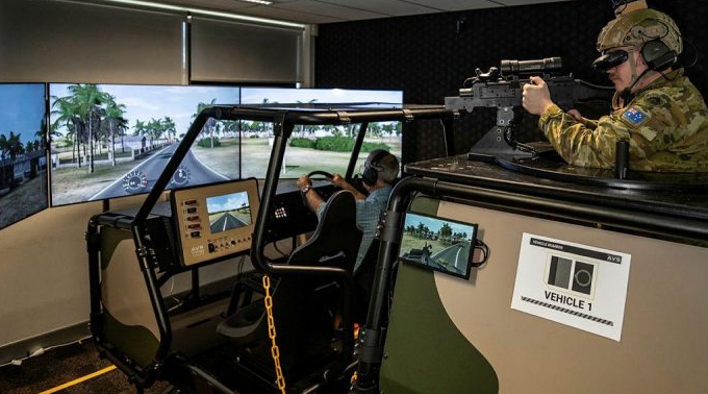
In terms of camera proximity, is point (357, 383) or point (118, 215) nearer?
point (357, 383)

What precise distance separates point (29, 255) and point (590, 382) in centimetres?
346

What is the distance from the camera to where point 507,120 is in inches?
64.6

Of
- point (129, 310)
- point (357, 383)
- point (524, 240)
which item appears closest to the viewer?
point (524, 240)

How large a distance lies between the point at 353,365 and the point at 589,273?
1.68m

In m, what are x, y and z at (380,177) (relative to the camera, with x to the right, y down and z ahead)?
(0.15, -0.11, 3.10)

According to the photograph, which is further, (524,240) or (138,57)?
(138,57)

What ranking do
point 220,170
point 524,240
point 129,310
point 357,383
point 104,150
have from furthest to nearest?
point 220,170
point 104,150
point 129,310
point 357,383
point 524,240

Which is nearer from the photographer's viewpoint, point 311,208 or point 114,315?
point 114,315

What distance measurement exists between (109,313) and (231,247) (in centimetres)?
71

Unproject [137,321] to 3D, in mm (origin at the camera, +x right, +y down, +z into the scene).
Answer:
(-1023, 589, 2604)

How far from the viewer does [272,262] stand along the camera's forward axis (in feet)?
7.33

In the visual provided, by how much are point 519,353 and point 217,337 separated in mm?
2289

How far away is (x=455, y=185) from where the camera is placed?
123 cm

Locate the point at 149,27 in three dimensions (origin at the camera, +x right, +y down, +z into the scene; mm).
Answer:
(-1499, -1239, 4028)

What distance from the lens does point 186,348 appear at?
293 centimetres

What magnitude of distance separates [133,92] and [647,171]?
291cm

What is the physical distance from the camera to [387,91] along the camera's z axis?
4.64 metres

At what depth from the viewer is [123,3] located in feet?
12.6

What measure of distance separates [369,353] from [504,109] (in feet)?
2.68

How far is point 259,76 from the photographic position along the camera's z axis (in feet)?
16.2

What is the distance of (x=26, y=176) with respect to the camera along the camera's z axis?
107 inches

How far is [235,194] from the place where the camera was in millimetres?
3149
